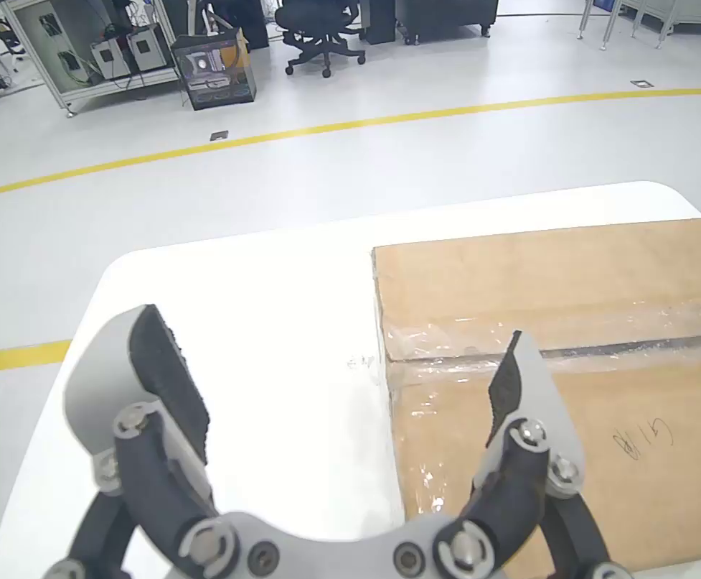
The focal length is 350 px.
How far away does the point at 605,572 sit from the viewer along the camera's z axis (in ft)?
0.197

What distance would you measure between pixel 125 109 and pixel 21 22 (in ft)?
2.977

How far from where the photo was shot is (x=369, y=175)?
1770 mm

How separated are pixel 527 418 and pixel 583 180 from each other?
196.6 cm

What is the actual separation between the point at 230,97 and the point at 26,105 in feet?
7.223

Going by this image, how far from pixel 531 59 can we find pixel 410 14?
104.2 cm

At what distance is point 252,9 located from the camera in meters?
3.080

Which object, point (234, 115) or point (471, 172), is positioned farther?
point (234, 115)

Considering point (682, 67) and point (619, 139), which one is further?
point (682, 67)

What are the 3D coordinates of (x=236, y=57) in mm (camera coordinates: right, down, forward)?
(-769, -1566, 2344)

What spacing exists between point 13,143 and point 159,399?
3.655m

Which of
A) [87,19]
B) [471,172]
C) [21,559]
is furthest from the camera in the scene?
[87,19]

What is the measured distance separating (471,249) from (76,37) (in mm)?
3574

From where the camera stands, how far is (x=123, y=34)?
2454 mm

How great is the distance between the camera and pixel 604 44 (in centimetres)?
277.4

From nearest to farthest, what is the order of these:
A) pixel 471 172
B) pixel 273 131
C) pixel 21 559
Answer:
pixel 21 559 < pixel 471 172 < pixel 273 131

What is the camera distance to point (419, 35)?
118.55 inches

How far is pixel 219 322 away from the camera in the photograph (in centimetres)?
40.2

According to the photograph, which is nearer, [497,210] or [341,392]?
[341,392]

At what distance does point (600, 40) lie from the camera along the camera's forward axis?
9.490 ft

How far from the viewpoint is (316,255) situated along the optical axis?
454mm

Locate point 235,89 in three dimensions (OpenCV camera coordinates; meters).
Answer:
(-0.806, -1.402, 2.440)

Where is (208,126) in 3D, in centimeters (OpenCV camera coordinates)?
(-93.3, -106.8, 226.9)
